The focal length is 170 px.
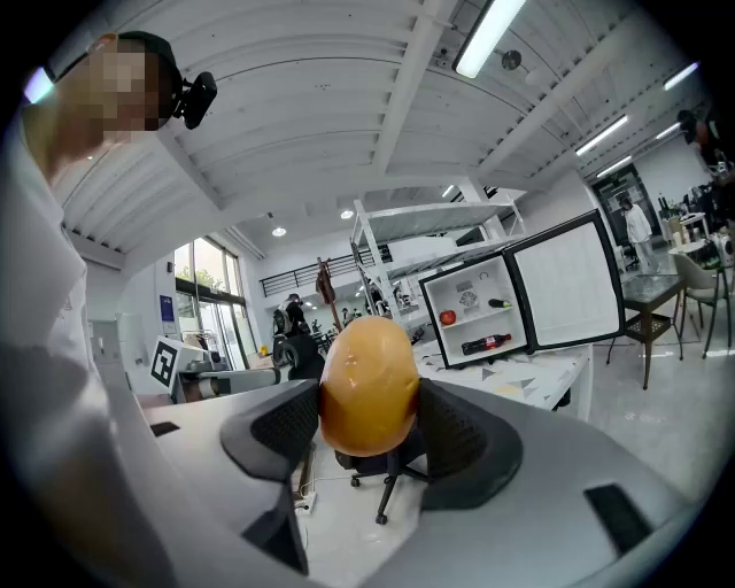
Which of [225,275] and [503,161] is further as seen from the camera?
[225,275]

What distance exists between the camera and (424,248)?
5.213m

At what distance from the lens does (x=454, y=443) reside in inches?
2.50

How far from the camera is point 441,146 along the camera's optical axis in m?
1.794

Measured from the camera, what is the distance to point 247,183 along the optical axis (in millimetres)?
1483

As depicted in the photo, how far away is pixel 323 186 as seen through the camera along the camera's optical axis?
177.1 cm

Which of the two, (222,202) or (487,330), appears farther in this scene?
(222,202)

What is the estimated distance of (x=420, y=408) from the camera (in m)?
0.097

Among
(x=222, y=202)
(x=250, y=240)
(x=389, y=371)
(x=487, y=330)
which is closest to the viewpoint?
(x=389, y=371)

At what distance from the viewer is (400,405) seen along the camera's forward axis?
94mm

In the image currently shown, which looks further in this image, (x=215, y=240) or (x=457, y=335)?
(x=215, y=240)

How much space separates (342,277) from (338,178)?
464.8cm

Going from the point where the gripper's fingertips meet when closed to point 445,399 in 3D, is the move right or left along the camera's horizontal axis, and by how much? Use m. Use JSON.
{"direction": "right", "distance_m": 0.046}

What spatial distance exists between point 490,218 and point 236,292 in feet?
22.999

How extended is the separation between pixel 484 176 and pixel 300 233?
6.098 metres

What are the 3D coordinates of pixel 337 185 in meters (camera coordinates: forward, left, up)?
(1.810, 0.367, 1.254)

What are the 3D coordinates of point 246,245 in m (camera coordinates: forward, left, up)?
(5.316, 4.345, 1.719)

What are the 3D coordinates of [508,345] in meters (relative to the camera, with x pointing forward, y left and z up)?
(0.661, -0.645, -0.239)

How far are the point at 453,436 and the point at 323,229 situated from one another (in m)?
6.913

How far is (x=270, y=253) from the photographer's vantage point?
6556mm

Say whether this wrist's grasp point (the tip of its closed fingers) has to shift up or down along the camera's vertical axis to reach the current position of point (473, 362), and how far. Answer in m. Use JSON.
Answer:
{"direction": "down", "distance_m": 0.277}

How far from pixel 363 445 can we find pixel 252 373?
161 mm

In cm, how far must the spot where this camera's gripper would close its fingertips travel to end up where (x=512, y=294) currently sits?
83.6

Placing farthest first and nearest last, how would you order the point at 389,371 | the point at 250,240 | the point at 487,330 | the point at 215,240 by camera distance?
the point at 250,240 → the point at 215,240 → the point at 487,330 → the point at 389,371

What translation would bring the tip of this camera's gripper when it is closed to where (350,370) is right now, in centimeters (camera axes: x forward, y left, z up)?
(-0.7, 0.4, 0.6)

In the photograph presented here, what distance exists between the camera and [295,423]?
76 mm

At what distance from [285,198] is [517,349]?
2.311 meters
